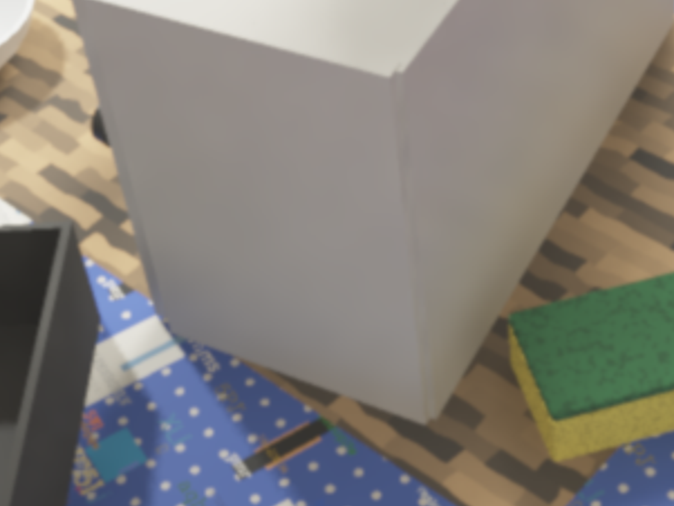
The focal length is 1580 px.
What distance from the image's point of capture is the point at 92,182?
1.015 meters

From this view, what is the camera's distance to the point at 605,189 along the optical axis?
3.158 ft

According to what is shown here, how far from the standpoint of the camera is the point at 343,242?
77.7cm

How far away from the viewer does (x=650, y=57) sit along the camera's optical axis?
1.040 m

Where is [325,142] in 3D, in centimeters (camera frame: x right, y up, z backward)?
(-0.5, 5.1, -73.1)

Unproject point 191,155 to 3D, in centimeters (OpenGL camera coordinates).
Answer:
(-7.3, 4.9, -79.0)

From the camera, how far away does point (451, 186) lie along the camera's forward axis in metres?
0.775

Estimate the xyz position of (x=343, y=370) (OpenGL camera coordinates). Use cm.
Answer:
(0.4, -6.3, -85.5)

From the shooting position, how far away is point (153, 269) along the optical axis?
2.930 ft

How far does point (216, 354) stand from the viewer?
903 mm

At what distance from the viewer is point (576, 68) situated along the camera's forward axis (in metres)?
0.902

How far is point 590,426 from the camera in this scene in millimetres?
810
